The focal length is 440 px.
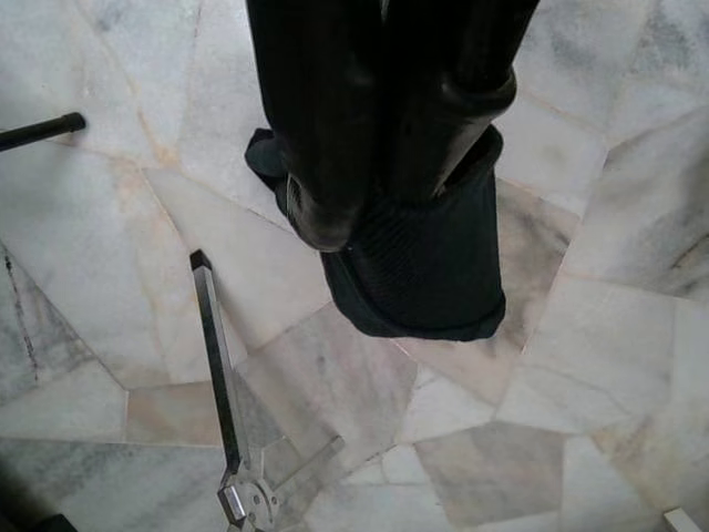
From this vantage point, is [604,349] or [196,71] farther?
[604,349]

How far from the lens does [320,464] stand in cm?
81.5

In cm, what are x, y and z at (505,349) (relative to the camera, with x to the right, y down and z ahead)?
(25.5, 13.0, 76.0)

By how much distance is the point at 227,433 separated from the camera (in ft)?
1.616

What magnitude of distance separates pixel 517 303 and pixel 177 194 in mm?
552

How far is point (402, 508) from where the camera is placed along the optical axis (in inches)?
33.94

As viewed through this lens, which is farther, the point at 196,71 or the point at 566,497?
the point at 566,497

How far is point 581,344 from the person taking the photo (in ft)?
2.519

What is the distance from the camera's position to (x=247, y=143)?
2.050 feet

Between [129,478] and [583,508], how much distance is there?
87.7 cm

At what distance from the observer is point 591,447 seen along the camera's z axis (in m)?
0.850

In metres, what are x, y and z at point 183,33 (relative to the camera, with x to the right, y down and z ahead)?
(-0.225, -0.312, 0.582)

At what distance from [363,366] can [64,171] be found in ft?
1.740

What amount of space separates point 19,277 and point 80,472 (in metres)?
0.365

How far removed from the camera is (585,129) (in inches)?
25.39

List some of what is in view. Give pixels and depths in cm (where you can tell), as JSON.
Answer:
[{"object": "dark cloth", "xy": [422, 277]}, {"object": "marble floor", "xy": [576, 334], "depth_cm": 75.9}]

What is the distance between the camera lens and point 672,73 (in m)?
0.630

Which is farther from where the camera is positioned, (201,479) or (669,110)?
(201,479)
